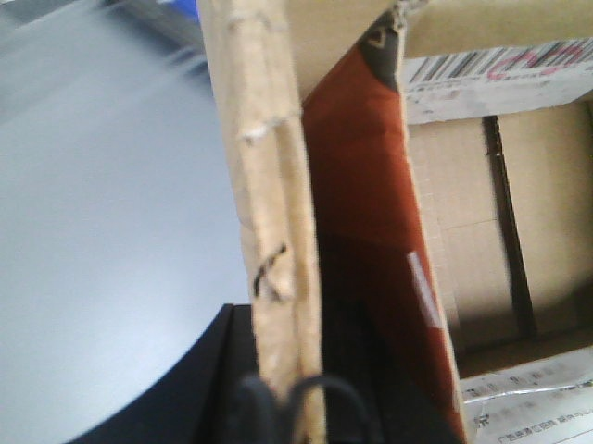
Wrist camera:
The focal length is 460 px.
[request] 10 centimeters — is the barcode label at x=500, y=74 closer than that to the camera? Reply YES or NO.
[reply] NO.
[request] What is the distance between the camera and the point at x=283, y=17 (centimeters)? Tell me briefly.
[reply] Measured from the camera, the point at x=283, y=17 is 6.8 centimeters away.
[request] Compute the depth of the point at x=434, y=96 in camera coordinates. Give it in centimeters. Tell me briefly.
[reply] The point at x=434, y=96 sits 18.0 centimeters from the camera.
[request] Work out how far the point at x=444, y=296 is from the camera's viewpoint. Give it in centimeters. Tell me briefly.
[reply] The camera sees the point at x=444, y=296 at a depth of 25.4 centimeters.
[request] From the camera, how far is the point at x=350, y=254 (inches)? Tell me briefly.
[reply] The point at x=350, y=254 lies at roughly 5.0 inches from the camera.
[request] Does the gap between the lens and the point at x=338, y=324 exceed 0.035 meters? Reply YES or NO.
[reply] YES.
